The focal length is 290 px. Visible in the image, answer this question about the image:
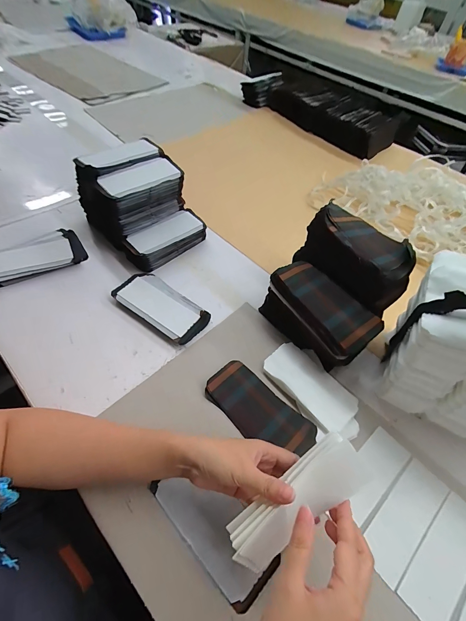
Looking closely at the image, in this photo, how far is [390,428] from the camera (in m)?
0.43

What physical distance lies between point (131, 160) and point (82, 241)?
0.618 feet

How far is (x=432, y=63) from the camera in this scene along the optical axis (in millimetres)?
1692

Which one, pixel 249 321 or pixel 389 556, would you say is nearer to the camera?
pixel 389 556

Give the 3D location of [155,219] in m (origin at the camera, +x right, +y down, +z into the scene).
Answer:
(-0.156, -0.184, 0.580)

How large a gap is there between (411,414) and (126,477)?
0.41 meters

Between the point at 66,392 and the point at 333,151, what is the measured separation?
102.7cm

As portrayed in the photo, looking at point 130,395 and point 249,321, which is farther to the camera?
point 249,321

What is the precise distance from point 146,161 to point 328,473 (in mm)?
594

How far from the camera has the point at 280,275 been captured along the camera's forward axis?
458 millimetres

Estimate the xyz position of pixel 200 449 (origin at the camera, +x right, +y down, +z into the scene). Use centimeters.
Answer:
(-3.5, 15.0, 31.0)

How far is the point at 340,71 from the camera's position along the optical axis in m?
1.95

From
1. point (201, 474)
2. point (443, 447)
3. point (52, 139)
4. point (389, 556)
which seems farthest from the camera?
point (52, 139)

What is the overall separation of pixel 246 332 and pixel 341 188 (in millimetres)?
507

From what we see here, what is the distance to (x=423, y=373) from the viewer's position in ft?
1.24

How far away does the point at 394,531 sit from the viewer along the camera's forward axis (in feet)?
1.17

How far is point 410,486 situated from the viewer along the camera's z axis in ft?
1.26

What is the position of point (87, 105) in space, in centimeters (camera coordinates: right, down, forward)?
(-46.3, -65.3, 91.5)

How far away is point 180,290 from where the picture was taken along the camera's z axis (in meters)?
0.54

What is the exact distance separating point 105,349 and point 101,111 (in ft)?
3.33

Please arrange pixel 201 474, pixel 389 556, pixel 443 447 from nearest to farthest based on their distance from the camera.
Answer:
pixel 201 474
pixel 389 556
pixel 443 447

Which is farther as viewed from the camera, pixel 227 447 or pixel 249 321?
pixel 249 321

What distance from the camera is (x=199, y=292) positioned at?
54.4 cm
